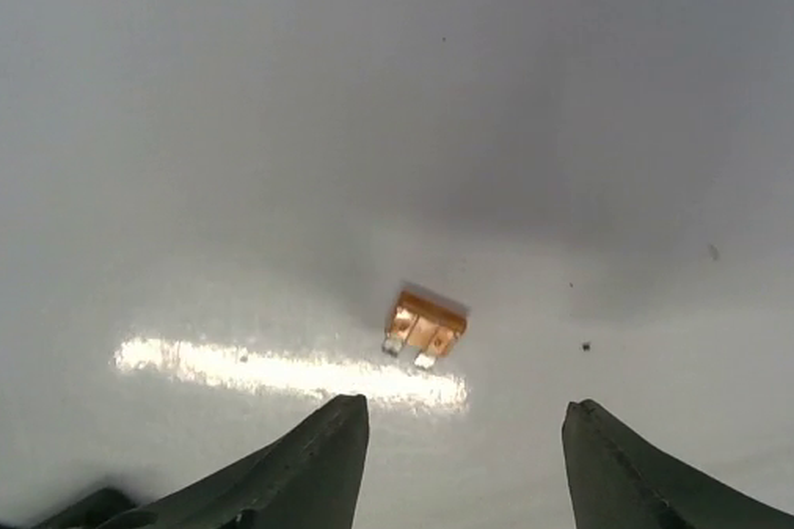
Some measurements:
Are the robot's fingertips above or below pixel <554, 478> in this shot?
above
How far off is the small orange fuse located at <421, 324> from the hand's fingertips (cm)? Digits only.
2.6
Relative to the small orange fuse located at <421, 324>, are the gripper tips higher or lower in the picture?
lower
